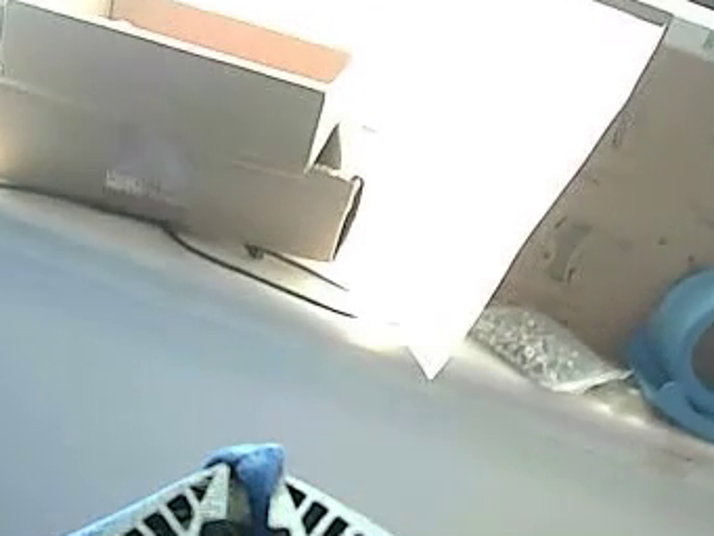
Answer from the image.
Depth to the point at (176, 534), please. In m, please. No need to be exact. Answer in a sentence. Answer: From the lens, the point at (176, 534) is about 0.12 m away.
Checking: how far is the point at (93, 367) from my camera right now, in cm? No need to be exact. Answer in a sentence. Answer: The range from the camera to the point at (93, 367) is 53 cm.
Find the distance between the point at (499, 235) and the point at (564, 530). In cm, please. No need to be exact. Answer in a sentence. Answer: Going straight from the point at (499, 235) to the point at (564, 530) covers 20 cm.
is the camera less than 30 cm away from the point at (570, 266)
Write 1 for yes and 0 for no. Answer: 0
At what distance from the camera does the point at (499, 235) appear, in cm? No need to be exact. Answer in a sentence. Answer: In camera coordinates, the point at (499, 235) has a depth of 47 cm.
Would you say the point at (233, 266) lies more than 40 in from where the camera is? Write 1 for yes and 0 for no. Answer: 0
